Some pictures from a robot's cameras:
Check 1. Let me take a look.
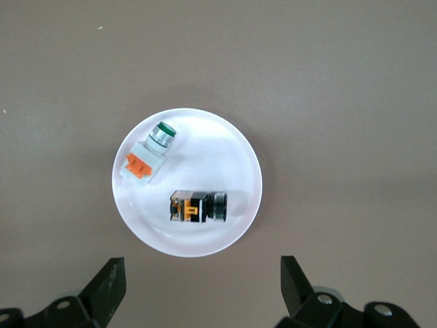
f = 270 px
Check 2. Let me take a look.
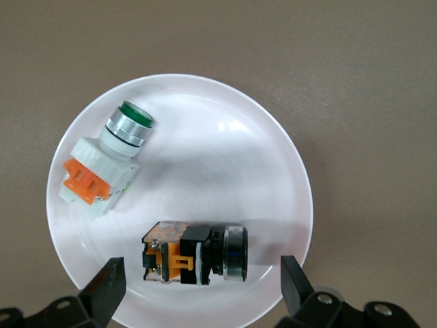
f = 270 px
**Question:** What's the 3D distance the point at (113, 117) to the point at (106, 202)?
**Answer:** 5.7 centimetres.

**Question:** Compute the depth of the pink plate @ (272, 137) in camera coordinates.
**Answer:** 17.2 centimetres.

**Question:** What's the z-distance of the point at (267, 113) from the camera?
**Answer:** 16.3 centimetres.

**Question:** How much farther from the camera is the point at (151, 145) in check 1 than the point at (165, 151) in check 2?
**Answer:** 11.5 centimetres.

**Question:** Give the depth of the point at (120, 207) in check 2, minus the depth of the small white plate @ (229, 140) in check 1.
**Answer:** -11.9 centimetres.

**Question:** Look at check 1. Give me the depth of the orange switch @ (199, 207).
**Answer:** 30.4 centimetres.

